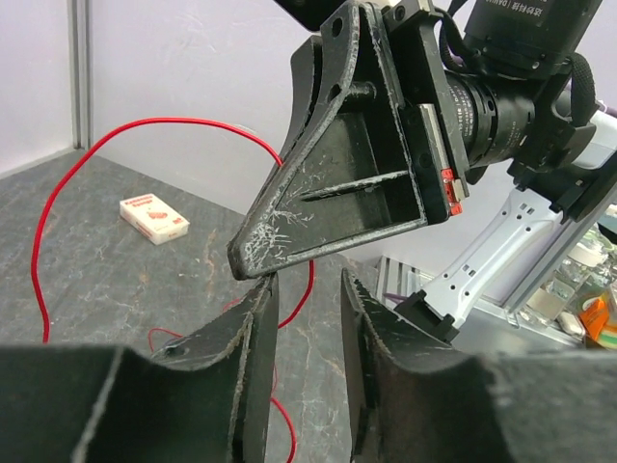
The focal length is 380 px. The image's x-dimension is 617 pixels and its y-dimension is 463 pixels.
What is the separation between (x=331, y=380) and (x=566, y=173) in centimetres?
40.4

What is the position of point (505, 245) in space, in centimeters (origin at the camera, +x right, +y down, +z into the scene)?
(23.8, 1.6, 46.7)

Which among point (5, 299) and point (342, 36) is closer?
point (342, 36)

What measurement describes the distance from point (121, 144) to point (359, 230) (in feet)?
2.761

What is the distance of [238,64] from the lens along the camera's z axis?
0.703 meters

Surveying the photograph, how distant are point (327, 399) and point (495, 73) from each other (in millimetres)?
440

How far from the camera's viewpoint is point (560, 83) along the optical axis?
0.228 metres

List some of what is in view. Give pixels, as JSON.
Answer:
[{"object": "red cable", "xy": [174, 120]}]

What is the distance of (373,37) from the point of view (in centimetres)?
15.7

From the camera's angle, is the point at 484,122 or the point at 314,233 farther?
the point at 484,122

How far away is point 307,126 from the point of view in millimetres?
154

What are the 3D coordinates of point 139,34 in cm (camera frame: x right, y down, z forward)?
(-33.6, -38.0, 71.7)

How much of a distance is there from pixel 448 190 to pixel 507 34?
0.101m

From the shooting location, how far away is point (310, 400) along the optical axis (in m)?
0.500

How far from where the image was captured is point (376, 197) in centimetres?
16.3

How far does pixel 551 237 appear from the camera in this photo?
0.720 m

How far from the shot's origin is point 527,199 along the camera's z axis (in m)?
0.469

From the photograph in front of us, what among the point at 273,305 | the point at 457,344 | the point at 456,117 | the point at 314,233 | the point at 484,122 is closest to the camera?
the point at 273,305
